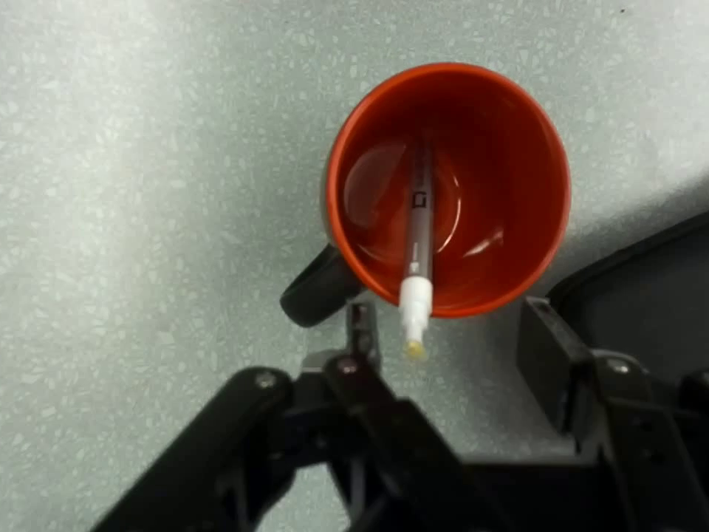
How far is the spot at pixel x=98, y=316 from me, looking through this camera? Approx. 255 millimeters.
Point to the pen, then give the depth in millimeters. x=419, y=236, 200 millimeters
Is the gap between the camera and the mug @ x=499, y=199 smaller than 460 millimeters? Reply YES or NO. YES.
Find the distance between the spot at pixel x=274, y=108 and the spot at pixel x=585, y=217. Approx. 171 millimeters.
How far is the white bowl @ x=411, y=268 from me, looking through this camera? White bowl not visible.
